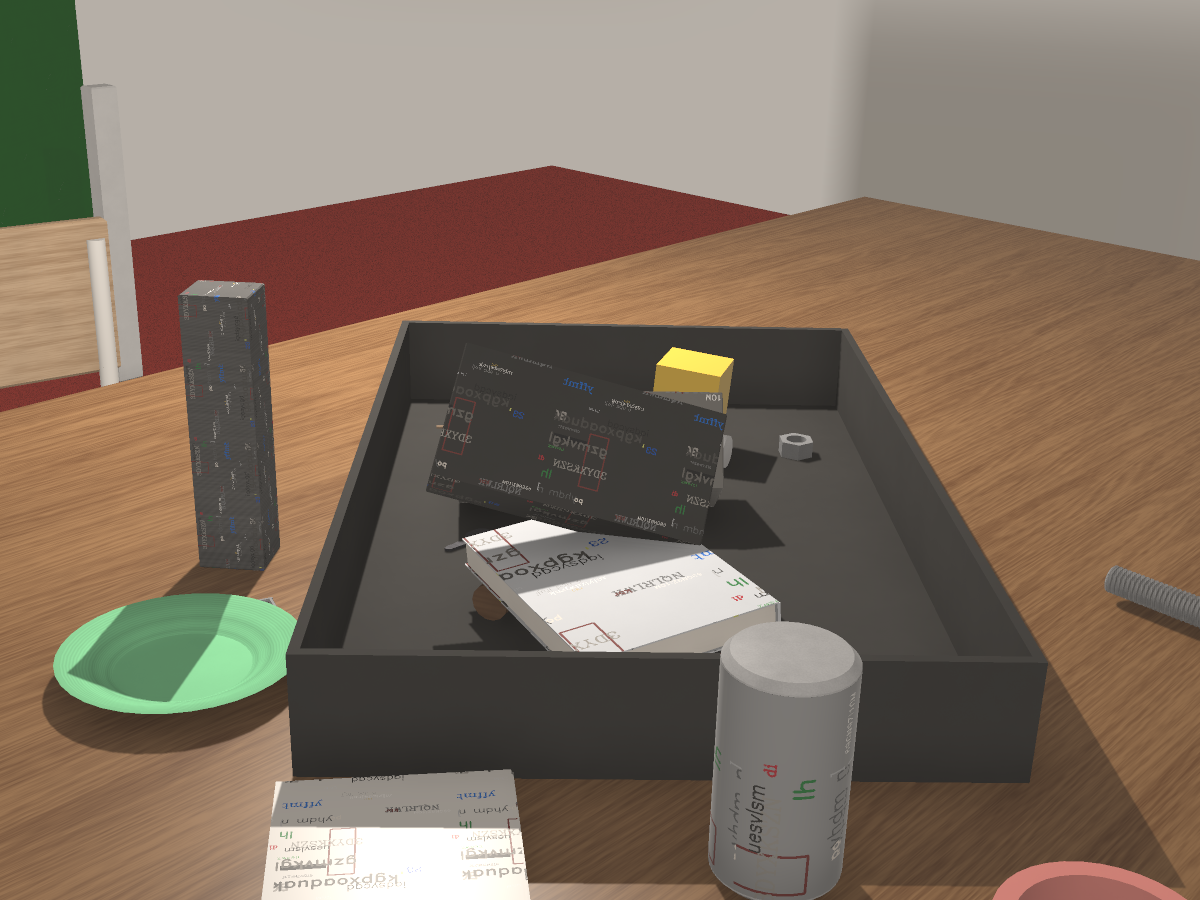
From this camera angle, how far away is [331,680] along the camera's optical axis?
0.78 metres

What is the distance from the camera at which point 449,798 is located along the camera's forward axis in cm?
75.8

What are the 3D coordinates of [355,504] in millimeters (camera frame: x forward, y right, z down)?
(989, -162, 36)

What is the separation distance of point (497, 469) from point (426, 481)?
0.25m

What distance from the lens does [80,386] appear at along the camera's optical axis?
4.07m

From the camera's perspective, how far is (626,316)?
1.62 m

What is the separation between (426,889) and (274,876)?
7.2 centimetres

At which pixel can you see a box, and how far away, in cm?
(576, 450), 94.9 cm

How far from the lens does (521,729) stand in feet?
2.61

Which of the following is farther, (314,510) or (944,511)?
(314,510)

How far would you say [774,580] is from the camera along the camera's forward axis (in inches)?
40.52

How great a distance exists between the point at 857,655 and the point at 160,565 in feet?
1.78

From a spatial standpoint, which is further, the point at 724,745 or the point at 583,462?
the point at 583,462

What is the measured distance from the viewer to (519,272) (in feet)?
17.38

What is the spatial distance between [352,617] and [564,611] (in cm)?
16.5

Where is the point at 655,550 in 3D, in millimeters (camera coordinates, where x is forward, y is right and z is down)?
(942, 35, 64)

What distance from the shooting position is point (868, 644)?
948 mm

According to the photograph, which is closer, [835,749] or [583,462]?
[835,749]
